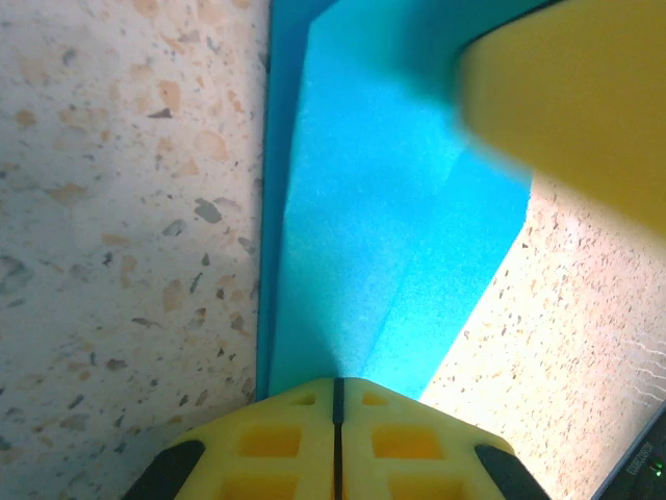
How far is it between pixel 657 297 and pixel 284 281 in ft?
0.963

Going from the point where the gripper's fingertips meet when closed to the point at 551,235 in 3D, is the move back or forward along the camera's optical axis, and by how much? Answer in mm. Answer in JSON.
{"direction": "forward", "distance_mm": 52}

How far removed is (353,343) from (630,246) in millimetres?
189

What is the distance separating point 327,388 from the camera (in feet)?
0.268

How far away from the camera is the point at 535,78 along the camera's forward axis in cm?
5.0

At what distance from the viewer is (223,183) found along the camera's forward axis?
0.218 ft

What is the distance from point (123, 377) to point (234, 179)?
3.6 centimetres

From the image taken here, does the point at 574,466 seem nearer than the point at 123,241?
No

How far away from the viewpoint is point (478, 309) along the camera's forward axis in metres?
0.127

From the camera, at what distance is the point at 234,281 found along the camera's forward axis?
7.2cm

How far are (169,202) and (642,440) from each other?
44.7cm

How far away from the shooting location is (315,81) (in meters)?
0.068

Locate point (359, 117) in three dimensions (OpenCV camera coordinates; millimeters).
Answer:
(5, -24, 74)

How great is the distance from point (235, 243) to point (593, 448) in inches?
11.58

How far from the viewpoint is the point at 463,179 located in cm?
9.7

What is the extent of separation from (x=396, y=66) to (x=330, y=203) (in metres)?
0.028

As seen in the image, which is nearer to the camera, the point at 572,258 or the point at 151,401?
the point at 151,401

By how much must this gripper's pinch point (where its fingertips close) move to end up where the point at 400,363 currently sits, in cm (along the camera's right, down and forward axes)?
(1.6, -0.5, 1.0)

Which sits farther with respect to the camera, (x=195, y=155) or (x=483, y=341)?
(x=483, y=341)

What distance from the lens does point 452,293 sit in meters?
0.110

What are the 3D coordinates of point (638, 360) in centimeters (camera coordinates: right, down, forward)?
(21.1, 7.7, 27.7)

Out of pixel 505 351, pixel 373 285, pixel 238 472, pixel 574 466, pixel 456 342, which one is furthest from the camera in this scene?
pixel 574 466

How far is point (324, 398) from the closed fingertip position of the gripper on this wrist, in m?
0.017

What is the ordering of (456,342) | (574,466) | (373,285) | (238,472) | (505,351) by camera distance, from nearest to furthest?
(238,472) → (373,285) → (456,342) → (505,351) → (574,466)

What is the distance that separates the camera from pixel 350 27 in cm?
6.8

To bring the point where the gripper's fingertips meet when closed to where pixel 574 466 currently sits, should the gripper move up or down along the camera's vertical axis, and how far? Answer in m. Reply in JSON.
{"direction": "down", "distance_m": 0.096}

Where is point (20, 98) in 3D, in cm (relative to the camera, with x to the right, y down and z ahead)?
(-3.8, -1.8, 4.8)
